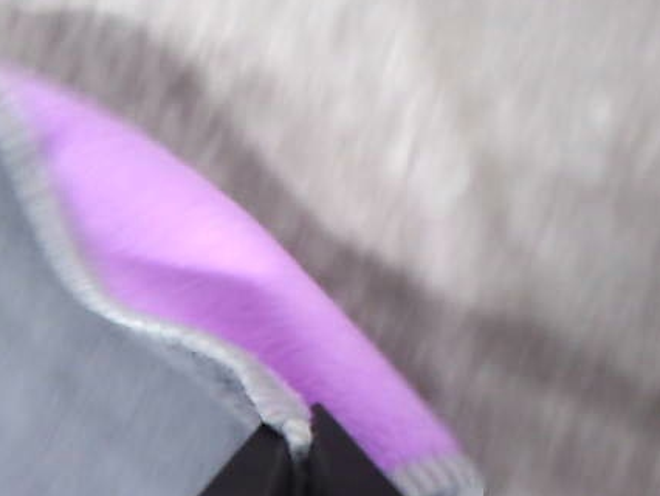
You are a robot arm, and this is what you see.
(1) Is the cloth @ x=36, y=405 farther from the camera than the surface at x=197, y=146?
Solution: yes
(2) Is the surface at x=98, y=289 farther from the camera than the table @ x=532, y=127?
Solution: yes
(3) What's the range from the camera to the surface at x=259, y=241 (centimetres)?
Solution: approx. 15.8 centimetres
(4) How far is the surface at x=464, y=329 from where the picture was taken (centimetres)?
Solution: approx. 14.0 centimetres
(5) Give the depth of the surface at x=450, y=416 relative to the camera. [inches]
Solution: approx. 5.5 inches
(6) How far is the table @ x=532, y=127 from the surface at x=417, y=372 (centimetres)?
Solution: approx. 5.3 centimetres
